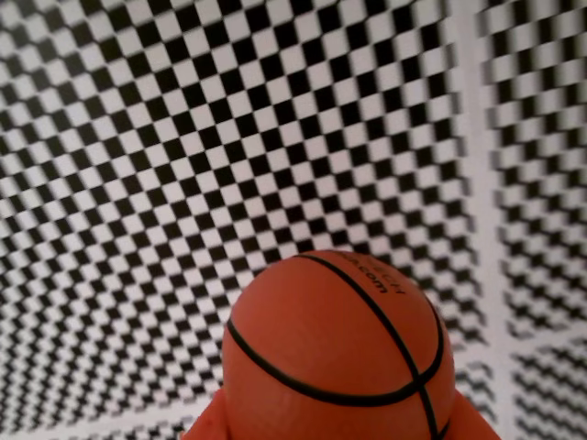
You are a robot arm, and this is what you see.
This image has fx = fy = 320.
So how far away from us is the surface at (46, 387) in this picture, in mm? Maybe 160 millimeters.
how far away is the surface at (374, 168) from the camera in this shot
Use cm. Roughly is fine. Roughly 11 centimeters.
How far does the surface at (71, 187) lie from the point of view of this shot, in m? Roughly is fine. Its depth is about 0.12 meters.
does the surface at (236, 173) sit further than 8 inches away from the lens Nope
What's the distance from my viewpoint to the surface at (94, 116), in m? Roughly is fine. I'd estimate 0.11 meters.
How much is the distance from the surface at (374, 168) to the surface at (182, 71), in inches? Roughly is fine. It's about 3 inches.
